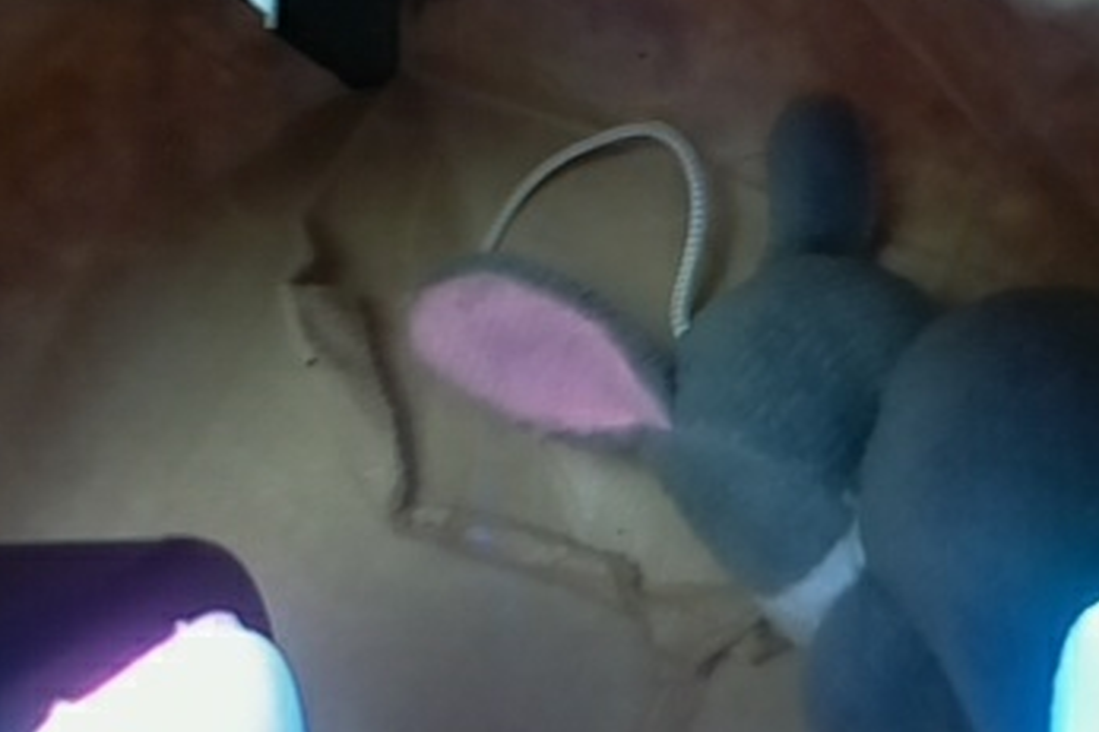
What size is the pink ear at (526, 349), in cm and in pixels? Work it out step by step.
Actual size ≈ 2.7 cm
Opposite edges: (418, 295), (670, 421)
Apparent size = √((670 - 418)² + (421 - 295)²) = 282 px
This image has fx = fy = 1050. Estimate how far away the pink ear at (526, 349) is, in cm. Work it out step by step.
Distance = focal length × actual size / apparent size = 1050 × 2.7 / 282 = 10.1 cm
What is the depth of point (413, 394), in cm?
12.1
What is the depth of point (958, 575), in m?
0.079
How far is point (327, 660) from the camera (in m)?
0.119
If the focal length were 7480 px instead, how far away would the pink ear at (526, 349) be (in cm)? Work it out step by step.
Distance = focal length × actual size / apparent size = 7480 × 2.7 / 282 = 71.6 cm
